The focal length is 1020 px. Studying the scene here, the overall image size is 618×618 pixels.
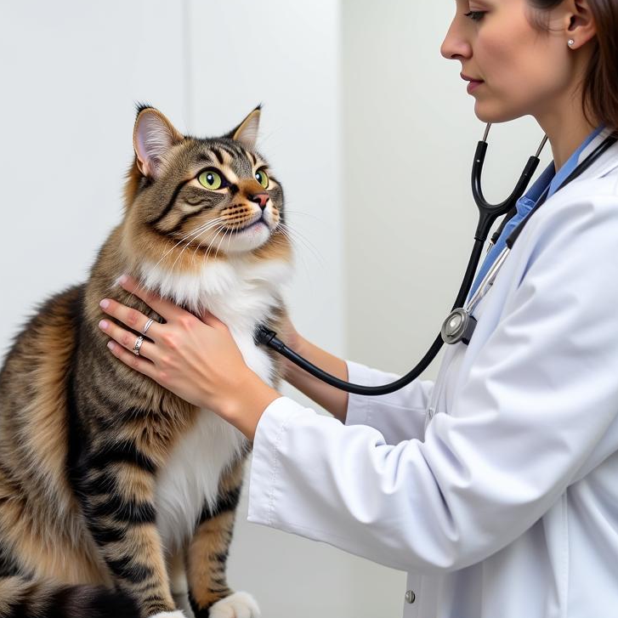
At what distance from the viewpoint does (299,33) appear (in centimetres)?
240

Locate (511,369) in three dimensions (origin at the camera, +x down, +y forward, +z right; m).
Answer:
(0.06, 1.01, 0.20)

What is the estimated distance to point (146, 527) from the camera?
4.36ft

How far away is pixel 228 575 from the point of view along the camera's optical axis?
172 cm

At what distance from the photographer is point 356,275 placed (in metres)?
3.64

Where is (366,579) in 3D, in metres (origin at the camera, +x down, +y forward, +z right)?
(0.45, 1.73, 0.10)

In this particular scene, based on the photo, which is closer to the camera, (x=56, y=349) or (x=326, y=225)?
(x=56, y=349)

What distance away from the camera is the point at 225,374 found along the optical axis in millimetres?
1228

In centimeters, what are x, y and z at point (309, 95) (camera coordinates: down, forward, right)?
(-51, 243, 0)

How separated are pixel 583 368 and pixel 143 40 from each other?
1.36 meters

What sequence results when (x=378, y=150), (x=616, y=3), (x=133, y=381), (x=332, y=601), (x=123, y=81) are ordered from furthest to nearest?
(x=378, y=150) → (x=123, y=81) → (x=332, y=601) → (x=133, y=381) → (x=616, y=3)

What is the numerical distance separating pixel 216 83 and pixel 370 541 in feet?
4.48

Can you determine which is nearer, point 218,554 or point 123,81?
point 218,554

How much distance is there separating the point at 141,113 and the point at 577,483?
694 millimetres

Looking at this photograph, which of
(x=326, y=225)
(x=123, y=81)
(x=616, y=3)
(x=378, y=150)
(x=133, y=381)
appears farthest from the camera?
(x=378, y=150)

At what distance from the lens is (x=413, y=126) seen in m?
3.43

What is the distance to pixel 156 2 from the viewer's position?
208 cm

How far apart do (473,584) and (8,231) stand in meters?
1.08

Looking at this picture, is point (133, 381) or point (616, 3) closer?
point (616, 3)

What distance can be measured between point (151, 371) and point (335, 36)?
1.45 metres

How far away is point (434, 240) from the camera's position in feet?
11.3

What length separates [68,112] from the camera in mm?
1925

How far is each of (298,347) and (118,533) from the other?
428mm
